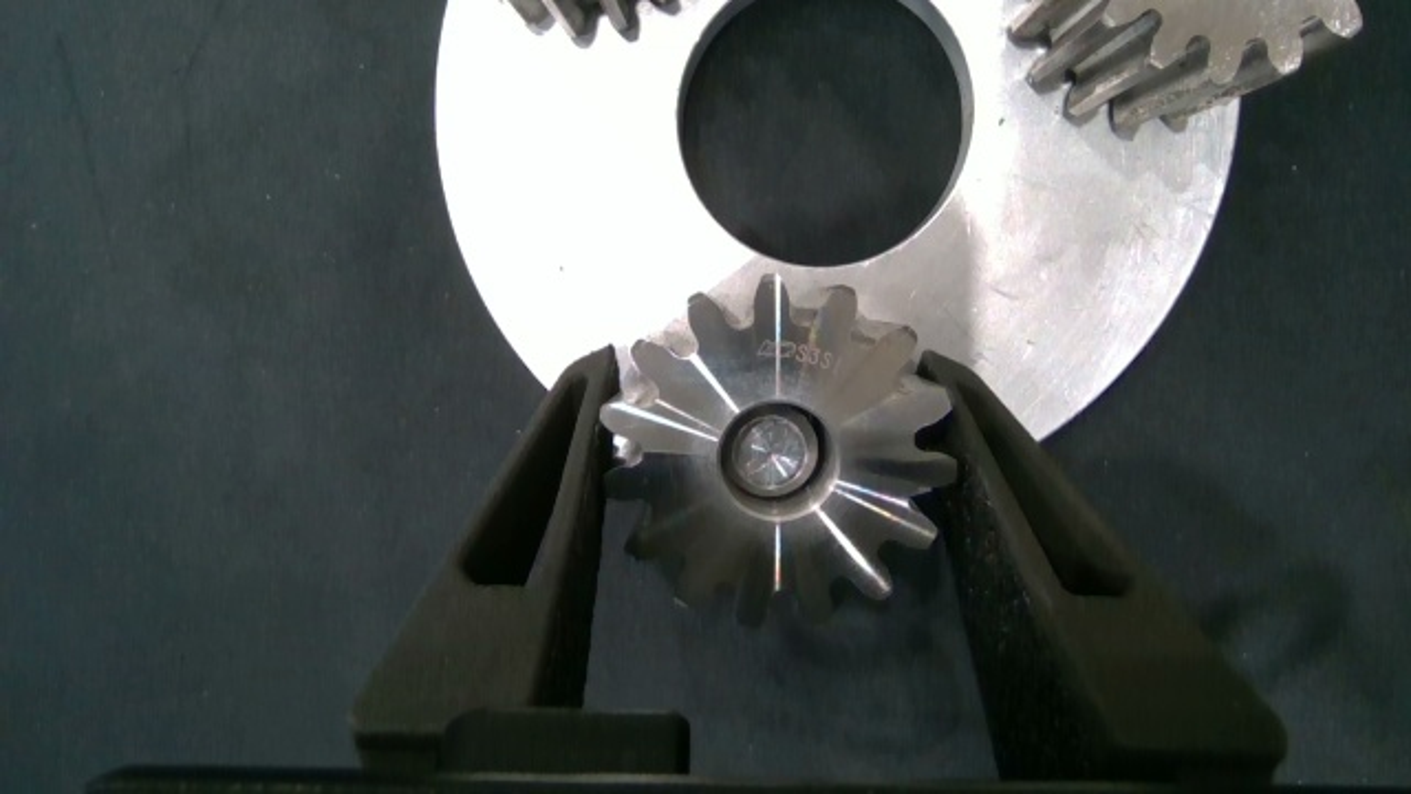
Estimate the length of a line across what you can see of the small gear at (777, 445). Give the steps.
Actual span ≈ 4.4 cm
Endpoints: (766, 279), (788, 589)
Span in the image = sqrt((788 - 766)^2 + (589 - 279)^2) = 311 px
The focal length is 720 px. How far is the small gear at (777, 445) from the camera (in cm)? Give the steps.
Depth = focal length * actual span / span in the image = 720 * 4.4 / 311 = 10.2 cm
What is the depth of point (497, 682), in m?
0.07
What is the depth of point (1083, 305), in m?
0.13
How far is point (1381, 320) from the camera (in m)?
0.13
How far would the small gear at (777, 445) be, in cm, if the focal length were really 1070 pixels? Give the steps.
Depth = focal length * actual span / span in the image = 1070 * 4.4 / 311 = 15.1 cm
